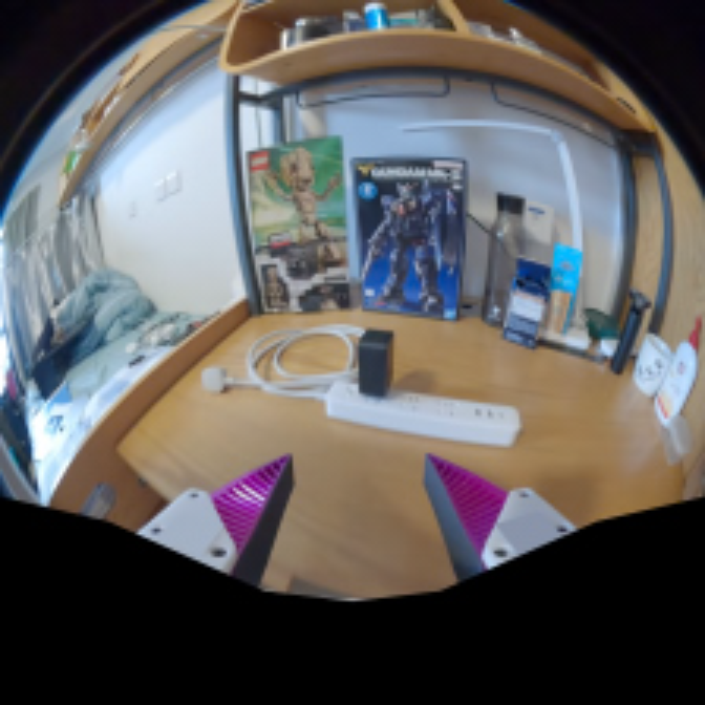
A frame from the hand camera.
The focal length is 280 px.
Q1. Is it the case that the surface at (158, 530) lies farther from the camera than the surface at (549, 423)?
A1. no

Q2. Is it the case that the surface at (231, 350) lies farther from the camera than the surface at (489, 385)?
A2. yes

Q3. Is it the case that the surface at (564, 259) lies farther from the camera than the surface at (511, 187)?
A3. no

Q4. What is the true 3D distance from the surface at (489, 385) to the surface at (511, 187)? Report lengths in metres. Number only.
A4. 0.444

